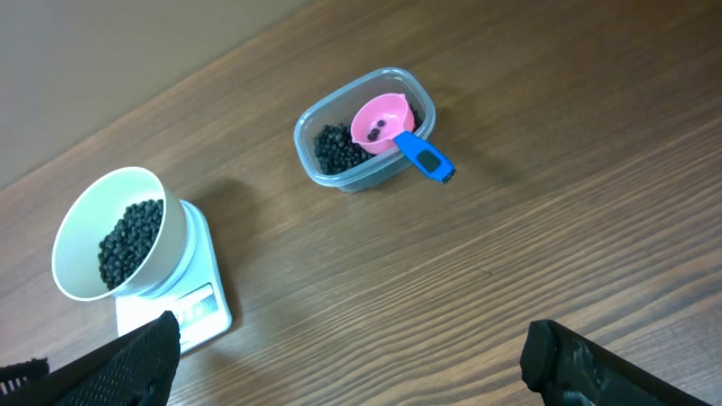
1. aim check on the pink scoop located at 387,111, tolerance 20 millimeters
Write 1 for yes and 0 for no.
0
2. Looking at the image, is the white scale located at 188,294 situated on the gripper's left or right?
left
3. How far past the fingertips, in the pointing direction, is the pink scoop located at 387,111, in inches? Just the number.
15.2
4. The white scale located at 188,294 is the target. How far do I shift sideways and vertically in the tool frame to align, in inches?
left by 8.5, down by 8.9
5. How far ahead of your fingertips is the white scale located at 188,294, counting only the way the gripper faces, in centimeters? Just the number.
29.7
